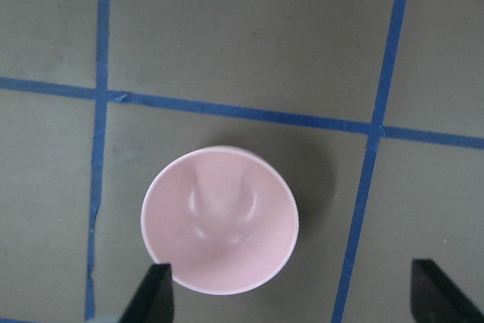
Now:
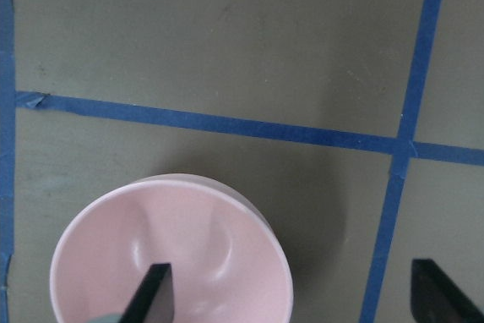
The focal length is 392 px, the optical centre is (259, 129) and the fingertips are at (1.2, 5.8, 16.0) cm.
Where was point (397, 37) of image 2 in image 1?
[371, 53]
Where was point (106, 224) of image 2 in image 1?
[174, 181]
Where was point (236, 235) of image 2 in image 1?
[259, 190]
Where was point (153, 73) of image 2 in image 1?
[203, 78]
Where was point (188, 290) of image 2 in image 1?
[226, 229]
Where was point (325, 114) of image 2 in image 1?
[321, 106]
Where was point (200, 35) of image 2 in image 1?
[236, 52]
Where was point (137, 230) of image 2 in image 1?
[193, 187]
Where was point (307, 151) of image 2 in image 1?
[308, 132]
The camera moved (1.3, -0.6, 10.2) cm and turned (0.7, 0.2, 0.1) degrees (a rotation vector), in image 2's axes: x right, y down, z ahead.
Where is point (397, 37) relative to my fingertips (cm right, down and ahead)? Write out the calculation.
Match in image 1: (371, 53)
Lens distortion: small
Corrected for the turn = (371, 53) rotated by (-0.7, -0.2, -0.1) degrees = (369, 58)
Parallax in x = 369 - 397 = -28 px
Pixels from centre = 369 - 259 = 110 px
Depth = (focal length · move right - pixels from centre · move ahead) / parallax = (392 · 1.3 - 110 · 10.2) / (-28) = (509.6 - 1122) / (-28) = -612.4 / (-28) = 21.9 cm
Right of the camera = (x - centre x) · depth / focal length = (397 - 259) · 21.9 / 392 = 7.7 cm
Down from the camera = (y - centre y) · depth / focal length = (37 - 129) · 21.9 / 392 = -5.1 cm
From the fingertips = (right, down, depth) - fingertips = (7.7, -5.1, 21.9) - (1.2, 5.8, 16.0) = (6.5, -10.9, 5.9) cm
If I closed now, would that point be between the fingertips? no
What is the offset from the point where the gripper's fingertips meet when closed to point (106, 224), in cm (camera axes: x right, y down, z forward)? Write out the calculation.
Match in image 1: (174, 181)
Lens distortion: small
Corrected for the turn = (174, 181) rotated by (-0.7, -0.2, -0.1) degrees = (173, 186)
Parallax in x = 173 - 106 = 67 px
Pixels from centre = 173 - 259 = -86 px
Depth = (focal length · move right - pixels from centre · move ahead) / parallax = (392 · 1.3 - (-86) · 10.2) / 67 = (509.6 - (-877.2)) / 67 = 1386.8 / 67 = 20.7 cm
Right of the camera = (x - centre x) · depth / focal length = (106 - 259) · 20.7 / 392 = -8.1 cm
Down from the camera = (y - centre y) · depth / focal length = (224 - 129) · 20.7 / 392 = 5.0 cm
From the fingertips = (right, down, depth) - fingertips = (-8.1, 5.0, 20.7) - (1.2, 5.8, 16.0) = (-9.3, -0.8, 4.7) cm
If I closed now, would that point be between the fingertips? no
